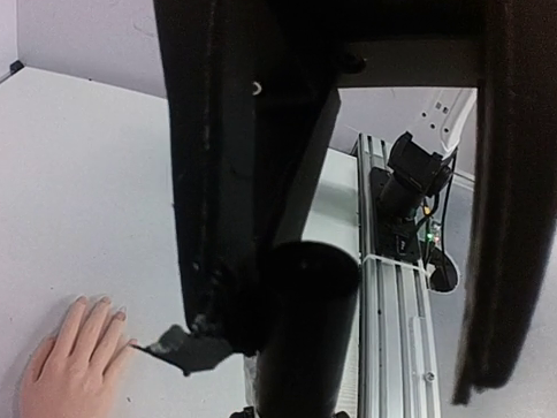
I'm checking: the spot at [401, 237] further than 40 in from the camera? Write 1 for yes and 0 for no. 0
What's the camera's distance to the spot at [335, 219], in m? 0.574
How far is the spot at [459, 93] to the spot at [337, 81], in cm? 38.5
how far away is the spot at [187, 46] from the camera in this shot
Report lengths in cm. 5.4
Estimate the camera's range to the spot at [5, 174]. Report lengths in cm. 46.0
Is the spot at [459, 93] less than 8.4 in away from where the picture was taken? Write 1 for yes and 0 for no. 0
